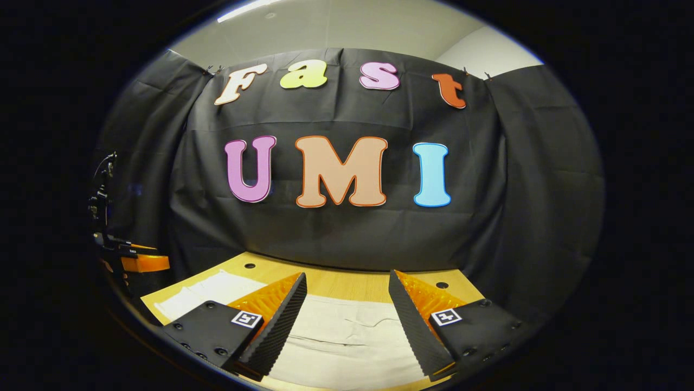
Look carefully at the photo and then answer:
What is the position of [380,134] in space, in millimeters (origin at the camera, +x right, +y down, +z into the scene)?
(134, -300, 651)

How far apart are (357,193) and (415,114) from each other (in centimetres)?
48.7

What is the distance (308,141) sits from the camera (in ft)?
2.112

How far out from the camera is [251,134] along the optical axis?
0.635 metres

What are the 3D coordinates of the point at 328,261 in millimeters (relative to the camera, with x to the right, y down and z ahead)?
(-82, 297, 699)

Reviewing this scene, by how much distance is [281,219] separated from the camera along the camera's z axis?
0.669 meters

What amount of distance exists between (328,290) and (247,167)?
63.7 cm

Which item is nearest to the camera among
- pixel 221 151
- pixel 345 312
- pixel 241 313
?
pixel 241 313

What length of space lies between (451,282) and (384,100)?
0.952 meters

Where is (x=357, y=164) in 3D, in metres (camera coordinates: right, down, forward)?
(0.038, -0.153, 0.649)

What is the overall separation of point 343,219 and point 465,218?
21.14 inches

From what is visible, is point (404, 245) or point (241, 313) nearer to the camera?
point (241, 313)

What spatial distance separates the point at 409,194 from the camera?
2.162 feet

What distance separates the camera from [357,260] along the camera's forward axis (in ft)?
2.249

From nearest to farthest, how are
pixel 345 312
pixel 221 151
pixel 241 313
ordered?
1. pixel 241 313
2. pixel 345 312
3. pixel 221 151

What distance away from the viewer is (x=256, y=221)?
66.8cm

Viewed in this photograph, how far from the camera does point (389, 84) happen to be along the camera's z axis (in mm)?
686

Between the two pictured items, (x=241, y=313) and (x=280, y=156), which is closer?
(x=241, y=313)

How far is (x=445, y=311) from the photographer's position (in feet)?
0.217

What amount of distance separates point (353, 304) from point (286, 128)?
0.784m

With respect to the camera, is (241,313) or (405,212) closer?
(241,313)

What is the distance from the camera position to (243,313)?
0.065 m

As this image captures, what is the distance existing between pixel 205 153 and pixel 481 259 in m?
1.507
